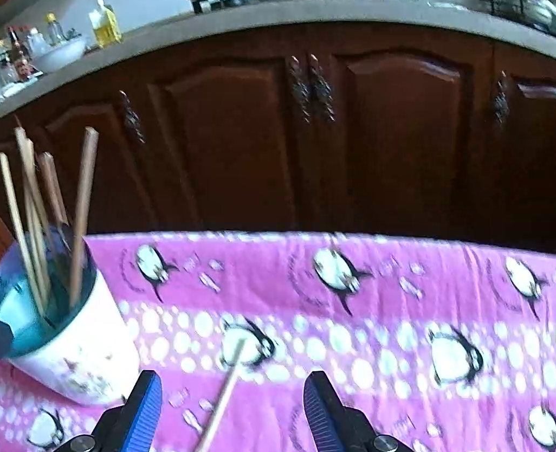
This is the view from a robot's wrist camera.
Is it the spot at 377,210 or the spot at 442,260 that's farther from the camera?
the spot at 377,210
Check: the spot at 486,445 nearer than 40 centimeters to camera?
yes
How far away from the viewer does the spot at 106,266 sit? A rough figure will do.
35 centimeters
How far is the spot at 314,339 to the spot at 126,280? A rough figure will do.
21 centimeters
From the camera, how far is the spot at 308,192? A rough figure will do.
81 centimeters
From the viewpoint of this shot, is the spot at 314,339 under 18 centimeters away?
no
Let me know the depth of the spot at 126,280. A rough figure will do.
34 centimeters
